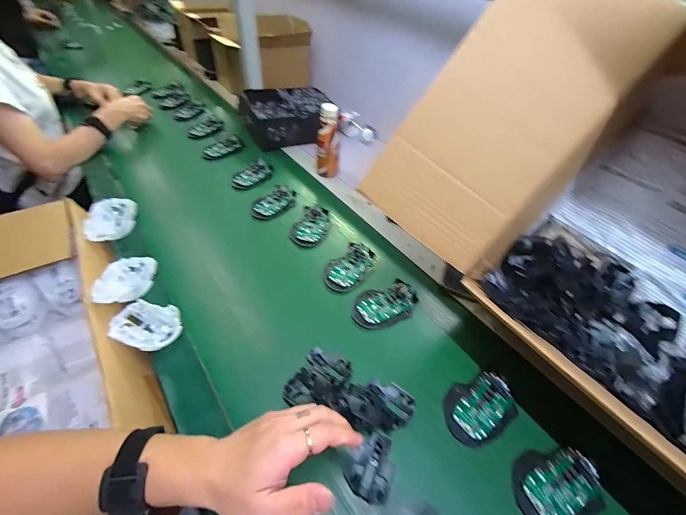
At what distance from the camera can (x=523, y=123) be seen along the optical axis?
382 mm

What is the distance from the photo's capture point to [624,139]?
438 mm

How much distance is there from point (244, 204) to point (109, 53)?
1381mm

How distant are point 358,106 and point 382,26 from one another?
24.8cm

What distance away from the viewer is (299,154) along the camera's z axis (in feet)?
2.817

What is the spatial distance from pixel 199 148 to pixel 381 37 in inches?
25.79

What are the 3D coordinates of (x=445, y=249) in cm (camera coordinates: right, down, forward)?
(13.7, -1.0, 42.1)

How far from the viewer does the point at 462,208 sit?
409 millimetres

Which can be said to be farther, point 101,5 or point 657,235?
point 101,5

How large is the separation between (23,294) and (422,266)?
0.671 meters

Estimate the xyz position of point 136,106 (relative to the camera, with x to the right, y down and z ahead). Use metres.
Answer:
(-0.547, -0.399, 0.839)

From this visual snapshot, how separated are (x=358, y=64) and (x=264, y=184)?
605 millimetres

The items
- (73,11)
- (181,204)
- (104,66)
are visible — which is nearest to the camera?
(181,204)

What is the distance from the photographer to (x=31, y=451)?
28.0 centimetres

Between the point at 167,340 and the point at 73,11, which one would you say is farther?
the point at 73,11

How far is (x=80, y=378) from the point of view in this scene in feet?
1.483

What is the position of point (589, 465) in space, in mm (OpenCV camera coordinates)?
(289, 243, 371)

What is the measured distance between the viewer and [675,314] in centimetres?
38.9

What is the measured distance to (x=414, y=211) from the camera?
43.0 centimetres

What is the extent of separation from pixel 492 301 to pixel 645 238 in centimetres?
23.3

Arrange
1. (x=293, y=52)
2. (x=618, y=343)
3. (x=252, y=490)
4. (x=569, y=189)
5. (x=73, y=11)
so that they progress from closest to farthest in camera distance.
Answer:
(x=252, y=490)
(x=618, y=343)
(x=569, y=189)
(x=293, y=52)
(x=73, y=11)

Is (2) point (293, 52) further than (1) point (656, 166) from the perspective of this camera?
Yes

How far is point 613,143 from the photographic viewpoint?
44.4 centimetres
